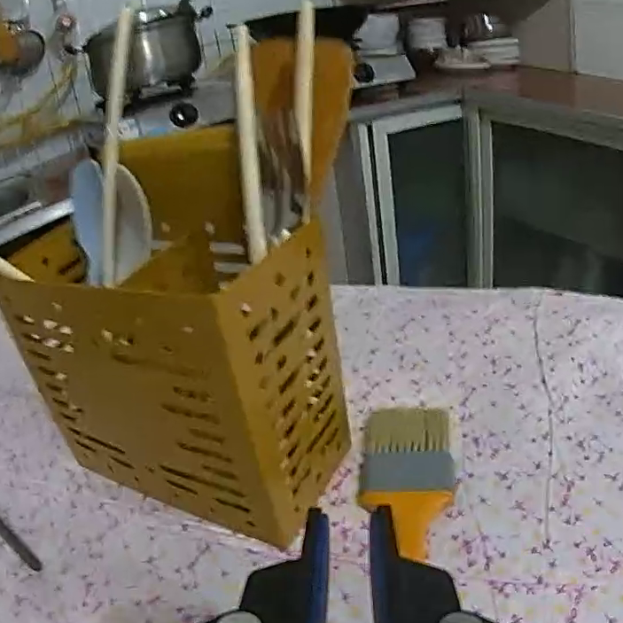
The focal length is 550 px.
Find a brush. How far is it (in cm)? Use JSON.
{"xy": [410, 467], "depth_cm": 25.7}
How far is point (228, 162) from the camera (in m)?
0.22
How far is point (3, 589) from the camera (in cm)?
22.6
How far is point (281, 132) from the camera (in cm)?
19.4
